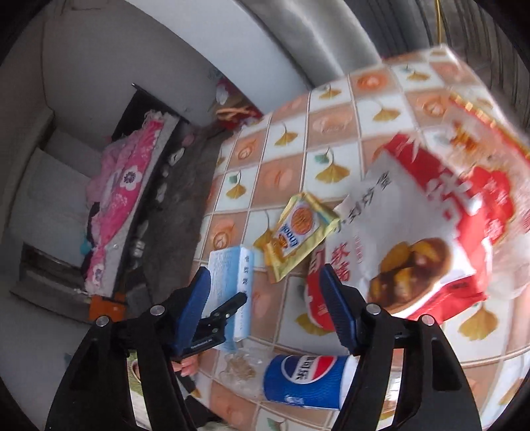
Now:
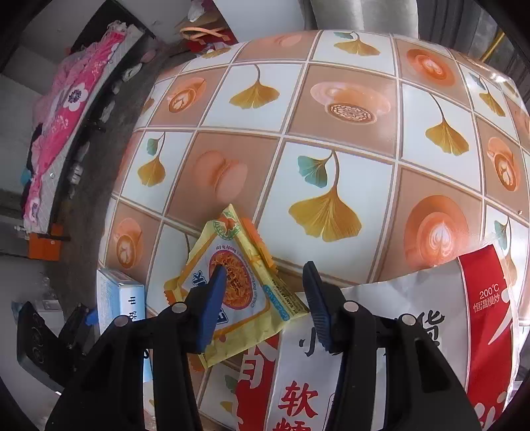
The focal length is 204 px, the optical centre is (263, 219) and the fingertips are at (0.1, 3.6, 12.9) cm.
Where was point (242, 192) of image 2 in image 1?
[291, 181]
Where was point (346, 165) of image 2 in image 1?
[336, 150]
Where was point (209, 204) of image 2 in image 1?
[276, 192]
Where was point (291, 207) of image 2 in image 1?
[316, 176]
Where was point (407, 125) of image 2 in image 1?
[361, 121]
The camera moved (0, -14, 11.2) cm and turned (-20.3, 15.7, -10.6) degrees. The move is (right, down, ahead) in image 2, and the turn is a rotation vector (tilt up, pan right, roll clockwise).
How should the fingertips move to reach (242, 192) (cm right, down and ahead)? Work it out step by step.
Match in image 1: (291, 181)
Lens distortion: small
Without the rotation = (291, 181) rotated by (20.3, -15.7, 10.6) degrees = (249, 99)
Parallax in y = 99 - 192 = -93 px
Pixels from centre = 99 - 219 = -120 px
Depth = (focal length * move down - pixels from centre * move ahead) / parallax = (204 * (-14) - (-120) * 11.2) / (-93) = (-2856 - (-1344)) / (-93) = -1512 / (-93) = 16.3 cm
Right of the camera = (x - centre x) * depth / focal length = (242 - 263) * 16.3 / 204 = -1.7 cm
Down from the camera = (y - centre y) * depth / focal length = (192 - 219) * 16.3 / 204 = -2.2 cm
From the fingertips = (right, down, depth) - fingertips = (-1.7, -2.2, 16.3) - (0.1, 3.6, 12.9) = (-1.8, -5.8, 3.4) cm
Between the fingers? no
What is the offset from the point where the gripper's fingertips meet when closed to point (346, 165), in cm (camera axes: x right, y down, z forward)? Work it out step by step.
Match in image 1: (336, 150)
Lens distortion: small
Without the rotation = (336, 150) rotated by (20.3, -15.7, 10.6) degrees = (305, 76)
Parallax in y = 76 - 165 = -89 px
Pixels from centre = 76 - 219 = -143 px
Depth = (focal length * move down - pixels from centre * move ahead) / parallax = (204 * (-14) - (-143) * 11.2) / (-89) = (-2856 - (-1601.6)) / (-89) = -1254.4 / (-89) = 14.1 cm
Right of the camera ≈ 6.3 cm
Down from the camera ≈ -4.1 cm
From the fingertips = (right, down, depth) - fingertips = (6.3, -4.1, 14.1) - (0.1, 3.6, 12.9) = (6.2, -7.7, 1.2) cm
Between the fingers? no
